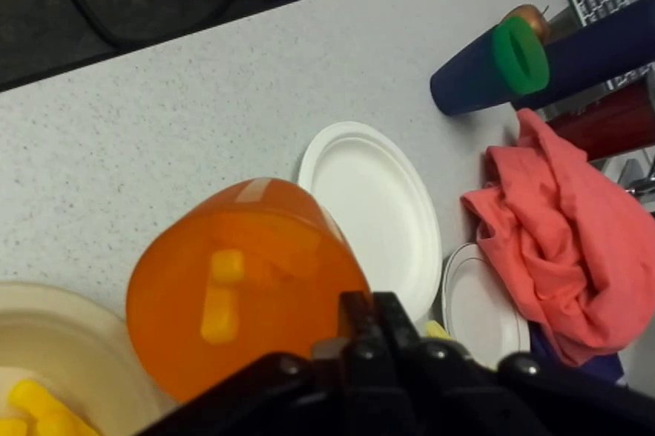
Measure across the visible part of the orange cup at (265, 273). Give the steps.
True size ≈ 7.8 cm
Edges: (132, 340), (342, 235)
Size in pixels = sqrt((342 - 132)^2 + (340 - 235)^2) = 235 px
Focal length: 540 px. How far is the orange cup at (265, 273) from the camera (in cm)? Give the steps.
Distance = focal length * true size / size in pixels = 540 * 7.8 / 235 = 17.9 cm
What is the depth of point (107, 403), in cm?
28.0
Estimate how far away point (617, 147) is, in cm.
74.6
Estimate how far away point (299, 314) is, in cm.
18.0
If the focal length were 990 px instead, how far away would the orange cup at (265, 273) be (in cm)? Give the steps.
Distance = focal length * true size / size in pixels = 990 * 7.8 / 235 = 32.9 cm
